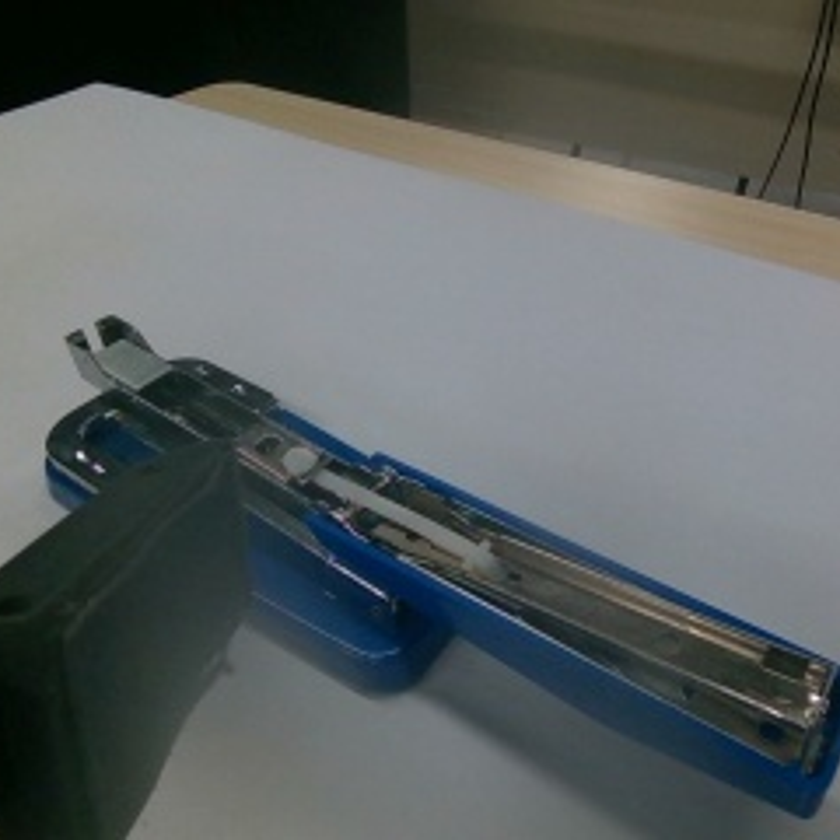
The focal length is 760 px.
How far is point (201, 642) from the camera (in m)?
0.075
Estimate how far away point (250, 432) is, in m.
0.186
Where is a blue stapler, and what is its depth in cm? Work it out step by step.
Pixel: (393, 565)
Endpoints: (386, 691), (477, 501)
Apparent span = sqrt((477 - 386)^2 + (691 - 501)^2) = 211 px
Actual span: about 4.6 cm
Depth = focal length * actual span / apparent span = 760 * 4.6 / 211 = 16.6 cm
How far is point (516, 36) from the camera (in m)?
1.420
